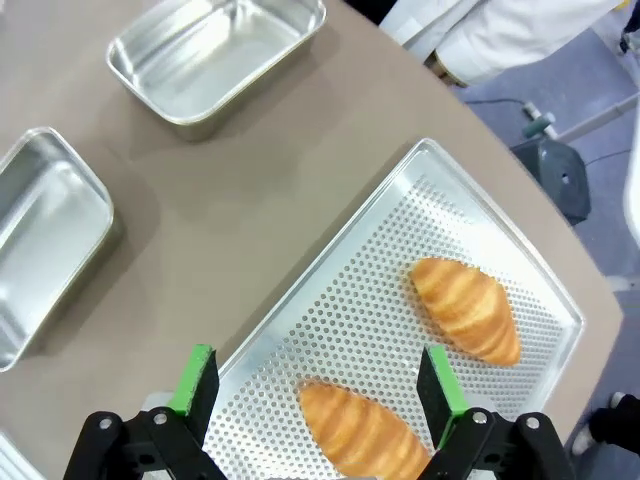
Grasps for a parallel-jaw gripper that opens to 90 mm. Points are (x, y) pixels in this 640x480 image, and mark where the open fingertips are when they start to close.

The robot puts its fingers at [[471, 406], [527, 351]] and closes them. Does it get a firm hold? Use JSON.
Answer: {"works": false, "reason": "slips"}

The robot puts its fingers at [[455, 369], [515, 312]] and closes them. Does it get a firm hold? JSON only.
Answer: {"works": true}

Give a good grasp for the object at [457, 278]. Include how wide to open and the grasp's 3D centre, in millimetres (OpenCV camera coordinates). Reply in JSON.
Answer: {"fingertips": [[467, 361], [477, 266]], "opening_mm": 90, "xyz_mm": [141, 62, 314]}

